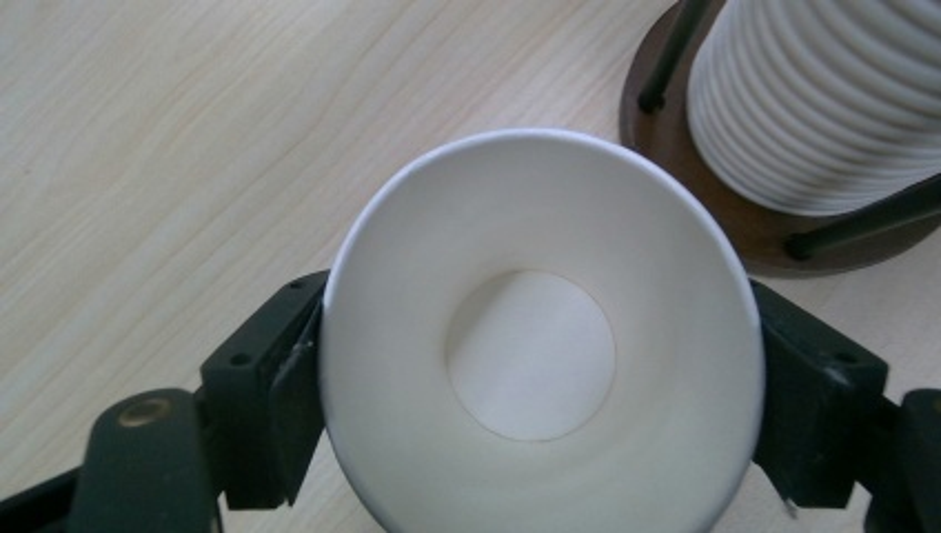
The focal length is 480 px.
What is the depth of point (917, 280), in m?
0.15
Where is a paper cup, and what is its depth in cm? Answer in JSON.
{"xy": [544, 356], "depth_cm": 11.5}
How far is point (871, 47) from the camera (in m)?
0.09
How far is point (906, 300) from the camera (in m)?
0.15
